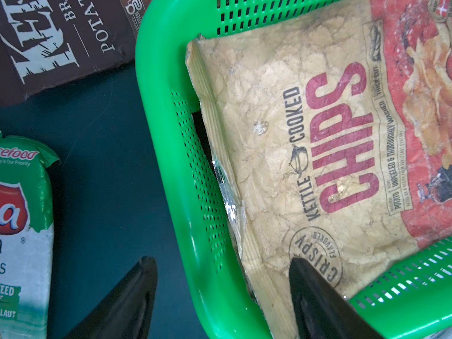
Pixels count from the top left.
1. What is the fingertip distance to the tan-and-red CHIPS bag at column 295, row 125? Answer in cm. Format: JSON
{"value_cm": 10.7}
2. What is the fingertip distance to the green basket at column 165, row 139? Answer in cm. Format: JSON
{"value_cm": 7.9}
